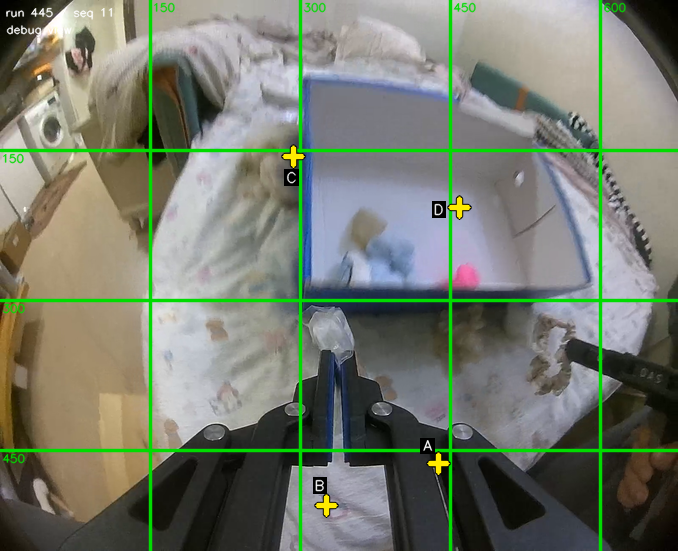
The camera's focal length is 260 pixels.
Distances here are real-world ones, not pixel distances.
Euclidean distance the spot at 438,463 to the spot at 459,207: 14.1 inches.
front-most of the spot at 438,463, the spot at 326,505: The spot at 438,463.
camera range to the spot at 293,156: 11.9 inches.
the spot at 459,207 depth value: 13.4 inches.
